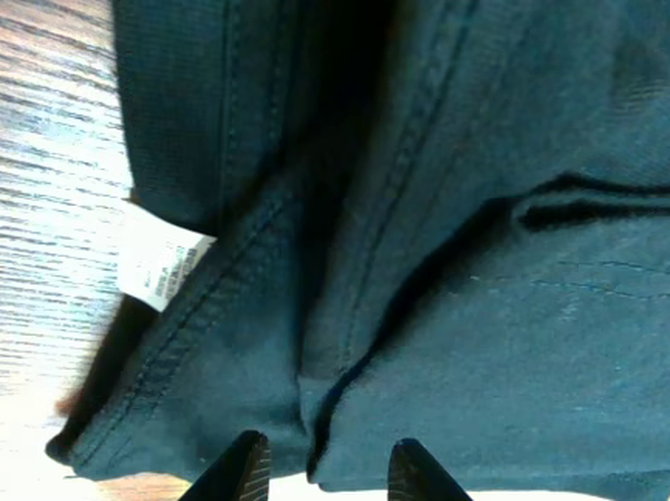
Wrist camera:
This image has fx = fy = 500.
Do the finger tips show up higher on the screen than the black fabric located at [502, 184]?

No

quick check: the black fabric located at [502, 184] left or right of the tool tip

Right

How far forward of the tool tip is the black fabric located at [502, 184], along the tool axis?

About 2.7 centimetres

